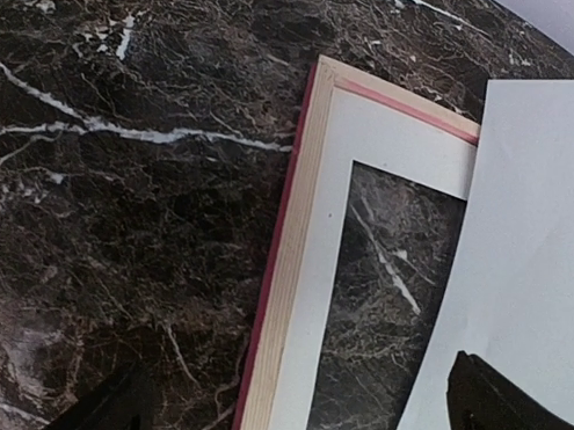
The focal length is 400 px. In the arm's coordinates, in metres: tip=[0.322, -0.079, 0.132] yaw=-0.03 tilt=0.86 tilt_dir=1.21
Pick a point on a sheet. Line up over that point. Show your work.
Sheet: pixel (559, 294)
Spot straight below the gripper: (222, 355)
Error right in the picture ≈ 0.182 m
Error up in the picture ≈ 0.019 m
Picture right, in the arm's axes = (cos(yaw), sin(yaw)) = (cos(-0.03), sin(-0.03)) = (1.000, -0.030)
Picture up, in the arm's axes = (-sin(yaw), cos(yaw)) = (0.030, 1.000)
Move = error right * picture right + error up * picture up = 0.182 * (1.000, -0.030) + 0.019 * (0.030, 1.000) = (0.183, 0.014) m
New position = tip + move = (0.322, -0.079) + (0.183, 0.014) = (0.505, -0.065) m
Length of the move = sqrt(0.183^2 + 0.014^2) = 0.184 m
Already lined up (within 0.02 m)? 0.184 >= 0.02, so no
